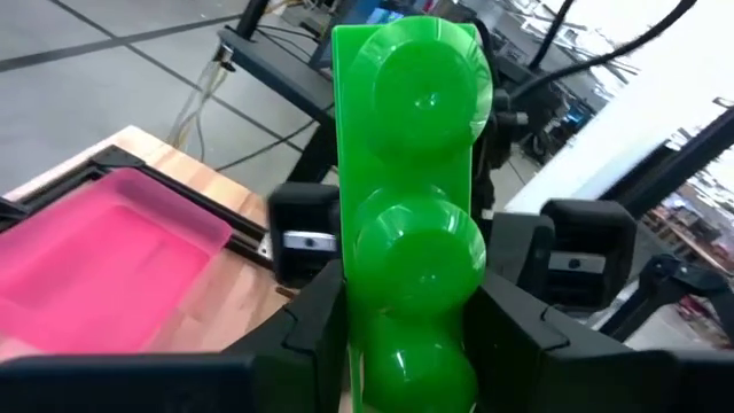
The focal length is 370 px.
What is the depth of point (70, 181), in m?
0.53
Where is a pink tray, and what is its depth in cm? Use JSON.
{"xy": [106, 258], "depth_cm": 50.3}
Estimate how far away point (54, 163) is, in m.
1.54
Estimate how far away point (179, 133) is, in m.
1.25
